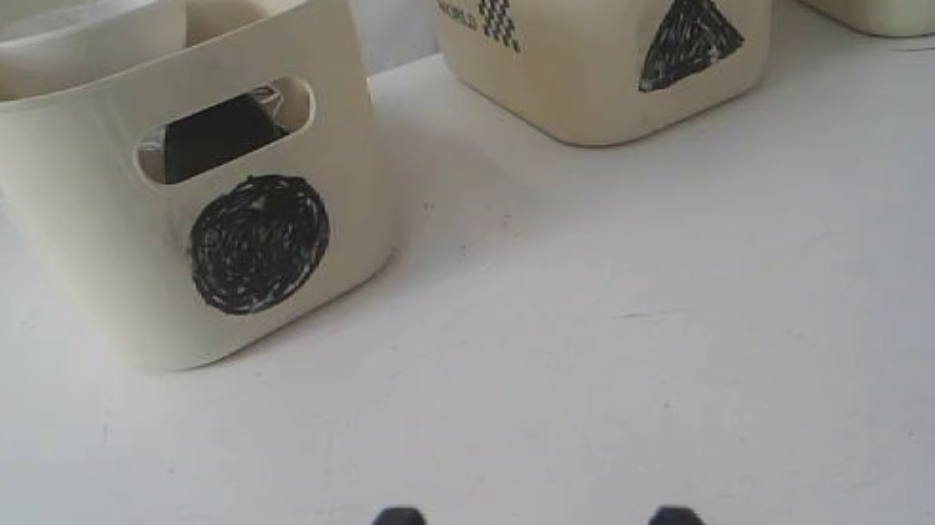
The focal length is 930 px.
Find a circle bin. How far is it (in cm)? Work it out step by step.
Location: (168, 160)
Edges: (1, 203), (366, 83)
Span in the image = √((366 - 1)² + (203 - 83)²) = 384 px
Actual span ≈ 15.7 cm
Distance = focal length × actual span / span in the image = 930 × 15.7 / 384 = 38.0 cm
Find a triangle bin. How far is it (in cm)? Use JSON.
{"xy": [586, 14], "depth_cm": 48.6}
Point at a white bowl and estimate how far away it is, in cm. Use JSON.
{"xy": [73, 38], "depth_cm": 47.7}
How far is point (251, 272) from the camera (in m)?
0.419
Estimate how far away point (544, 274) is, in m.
0.456
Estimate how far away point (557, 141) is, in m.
0.571
